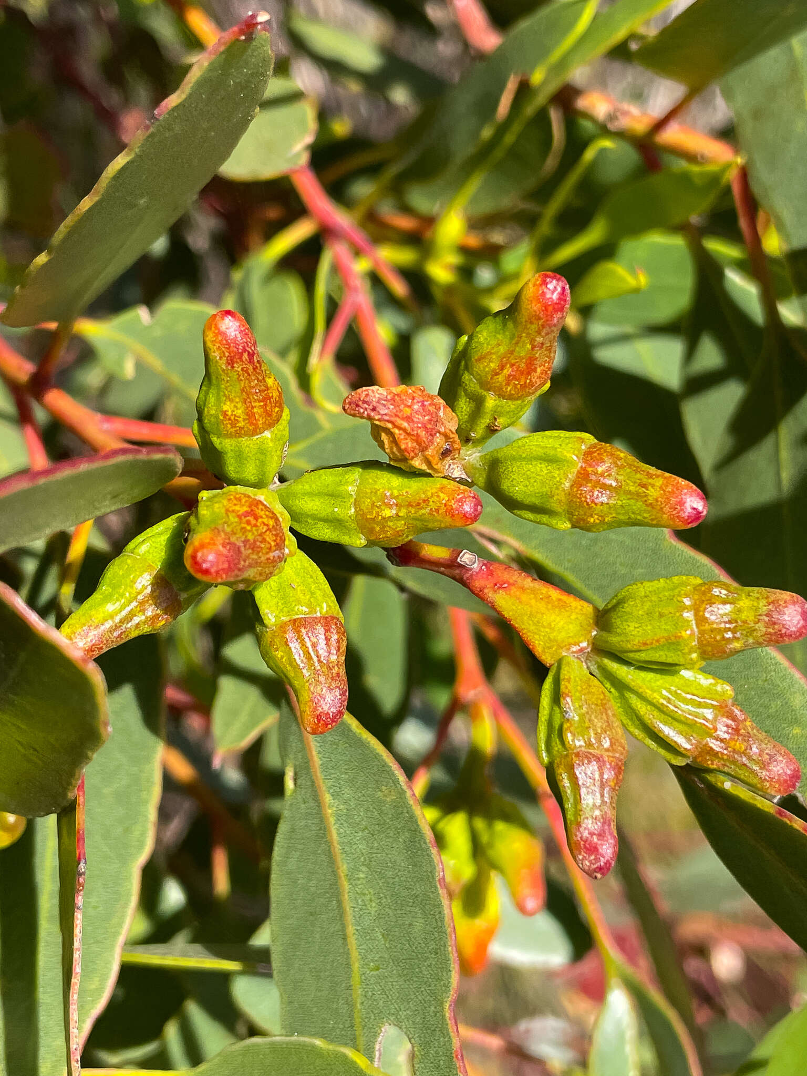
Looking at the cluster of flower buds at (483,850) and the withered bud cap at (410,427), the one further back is the cluster of flower buds.
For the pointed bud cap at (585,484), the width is 0.9 centimetres.
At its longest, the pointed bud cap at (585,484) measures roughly 2.3 centimetres.
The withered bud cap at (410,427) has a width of 0.7 centimetres.
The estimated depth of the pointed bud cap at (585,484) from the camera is 11.7 centimetres.
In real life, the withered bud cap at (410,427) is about 1.3 centimetres long.
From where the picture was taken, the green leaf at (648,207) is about 16.4 centimetres away.
